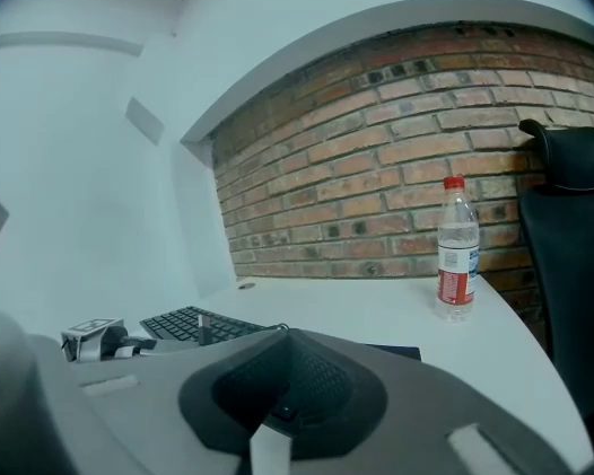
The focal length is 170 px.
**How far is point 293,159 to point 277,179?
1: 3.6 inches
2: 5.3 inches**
1

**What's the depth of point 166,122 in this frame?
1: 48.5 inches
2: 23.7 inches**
2

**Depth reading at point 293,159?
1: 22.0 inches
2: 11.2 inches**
1

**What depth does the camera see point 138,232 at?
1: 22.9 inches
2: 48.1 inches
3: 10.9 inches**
1

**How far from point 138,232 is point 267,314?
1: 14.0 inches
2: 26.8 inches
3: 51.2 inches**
2

